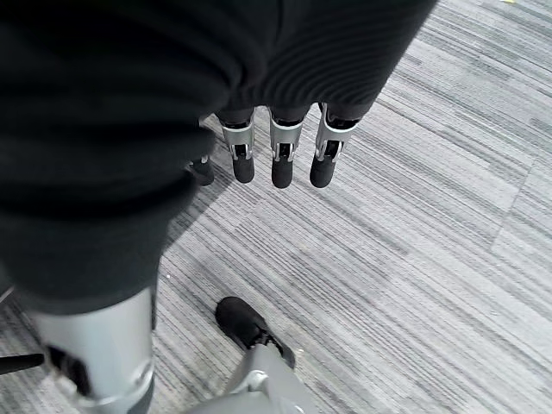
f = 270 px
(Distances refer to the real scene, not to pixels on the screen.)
The distance separating pixel 324,172 and pixel 513,237 is roughly 634mm.
Of pixel 324,172 and pixel 461,288, the one with the larger depth is pixel 461,288.
Seen from the camera, pixel 247,93 lies at a depth of 82mm.
The distance from the camera to pixel 327,217 is 610mm.
